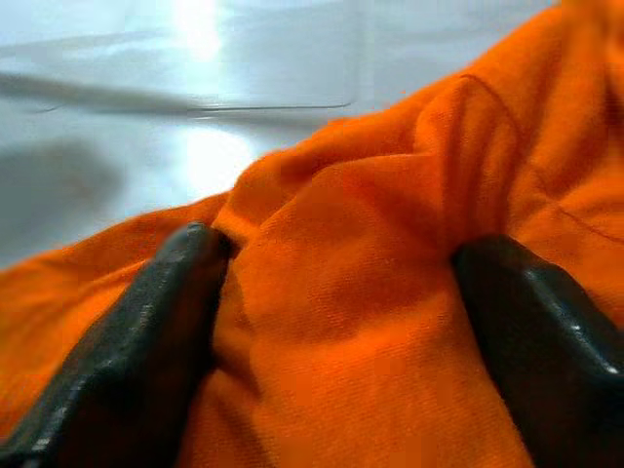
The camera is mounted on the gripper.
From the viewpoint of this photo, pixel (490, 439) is 0.062 metres away.
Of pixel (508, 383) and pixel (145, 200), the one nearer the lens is pixel (508, 383).
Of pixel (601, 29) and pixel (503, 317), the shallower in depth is pixel (503, 317).
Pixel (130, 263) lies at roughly 0.107 metres from the camera.
